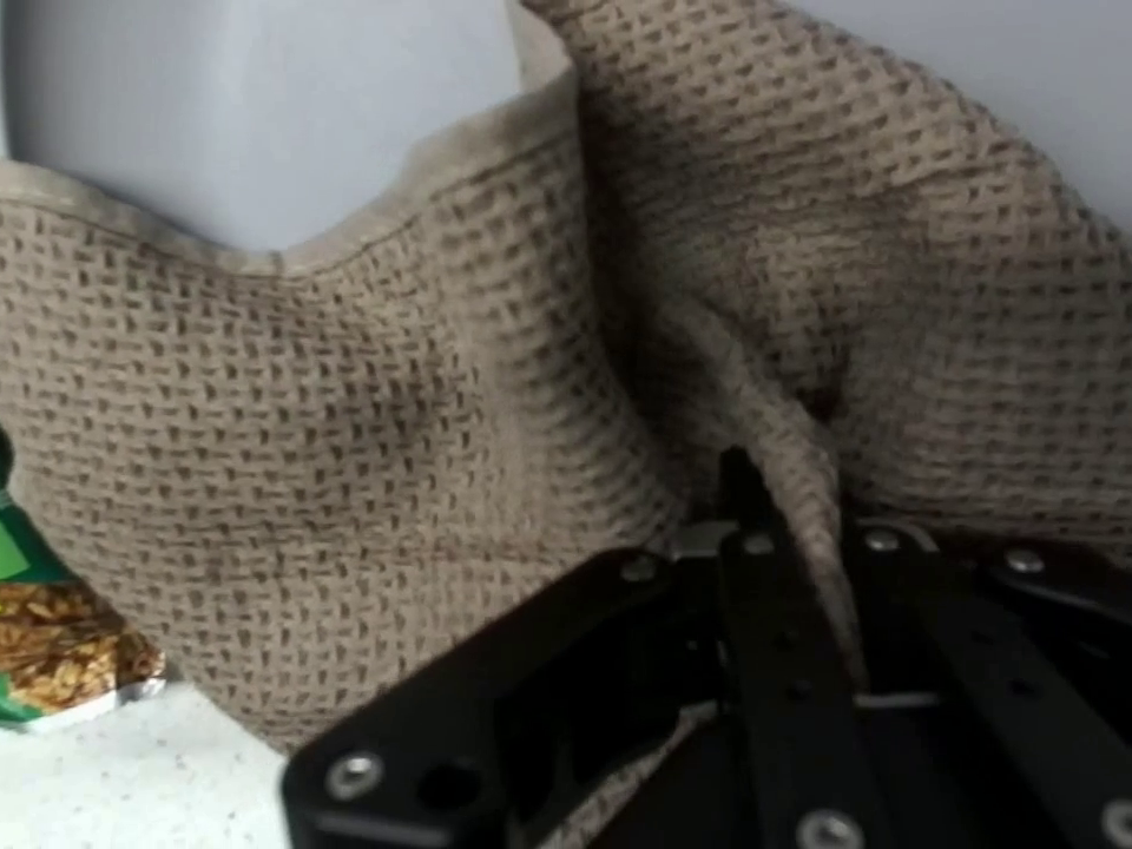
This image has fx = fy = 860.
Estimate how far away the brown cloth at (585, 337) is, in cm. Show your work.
Real size ≈ 20.0 cm
Endpoints: (17, 457), (1113, 226)
Apparent size = √((1113 - 17)² + (457 - 226)²) = 1120 px
Distance = focal length × real size / apparent size = 860 × 20.0 / 1120 = 15.4 cm
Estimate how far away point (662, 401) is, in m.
0.167
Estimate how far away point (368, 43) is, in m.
0.168
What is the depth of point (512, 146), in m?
0.135
